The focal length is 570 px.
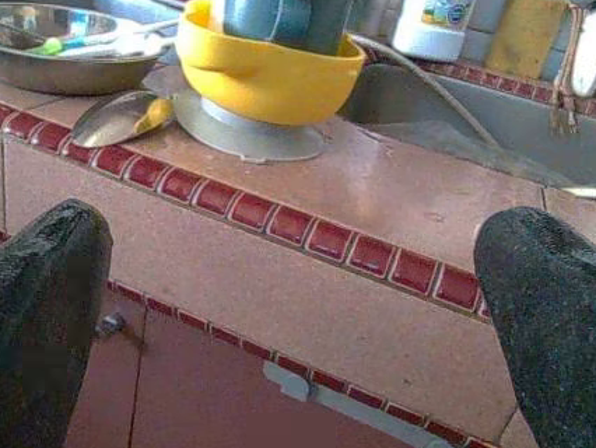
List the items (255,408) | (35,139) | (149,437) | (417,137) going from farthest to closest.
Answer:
(417,137)
(149,437)
(255,408)
(35,139)

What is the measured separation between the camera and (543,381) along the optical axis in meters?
0.084

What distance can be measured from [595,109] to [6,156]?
614 millimetres

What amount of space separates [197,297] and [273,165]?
0.082 metres

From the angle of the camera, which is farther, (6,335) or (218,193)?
(218,193)

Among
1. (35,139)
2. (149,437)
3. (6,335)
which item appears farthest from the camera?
(149,437)

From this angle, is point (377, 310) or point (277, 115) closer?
point (377, 310)

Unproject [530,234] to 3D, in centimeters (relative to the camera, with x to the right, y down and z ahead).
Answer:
(3.6, 0.2, 9.1)

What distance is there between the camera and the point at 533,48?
0.684 metres

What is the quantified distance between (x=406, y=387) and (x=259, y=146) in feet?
0.471

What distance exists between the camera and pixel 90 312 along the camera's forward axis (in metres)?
0.086

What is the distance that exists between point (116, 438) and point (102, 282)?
0.430m

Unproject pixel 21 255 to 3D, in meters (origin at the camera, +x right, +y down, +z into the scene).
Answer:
(-0.037, 0.004, 0.071)

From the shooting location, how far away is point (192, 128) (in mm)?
314

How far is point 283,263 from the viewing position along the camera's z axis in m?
0.263

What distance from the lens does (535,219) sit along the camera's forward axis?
9.5cm

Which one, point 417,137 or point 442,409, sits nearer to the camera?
point 442,409

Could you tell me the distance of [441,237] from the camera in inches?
11.08

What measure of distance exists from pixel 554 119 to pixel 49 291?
0.680m

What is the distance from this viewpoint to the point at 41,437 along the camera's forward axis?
6.8 centimetres

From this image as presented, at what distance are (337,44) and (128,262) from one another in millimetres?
166

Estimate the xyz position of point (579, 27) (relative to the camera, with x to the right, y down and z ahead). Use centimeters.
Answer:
(31.0, -21.8, 64.3)

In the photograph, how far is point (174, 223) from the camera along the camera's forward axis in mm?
276
